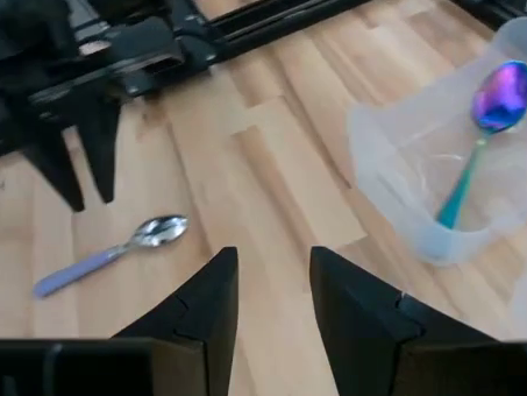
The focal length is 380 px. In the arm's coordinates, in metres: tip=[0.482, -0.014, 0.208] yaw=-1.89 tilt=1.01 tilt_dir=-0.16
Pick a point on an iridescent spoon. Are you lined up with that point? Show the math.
Iridescent spoon: at (479, 147)
Going straight down, the gripper lands at: (327, 387)
Error right in the picture ≈ 0.166 m
Error up in the picture ≈ 0.195 m
Picture right, in the arm's axes = (cos(yaw), sin(yaw)) = (cos(-1.89), sin(-1.89)) = (-0.314, -0.949)
Picture up, in the arm's axes = (-sin(yaw), cos(yaw)) = (0.949, -0.314)
Move = error right · picture right + error up · picture up = 0.166 · (-0.314, -0.949) + 0.195 · (0.949, -0.314) = (0.133, -0.219) m
Target = tip + move = (0.482, -0.014) + (0.133, -0.219) = (0.615, -0.233) m
Distance to move = √(0.133² + (-0.219)²) = 0.256 m
Lined up (within 0.02 m)? 0.256 ≥ 0.02, so no
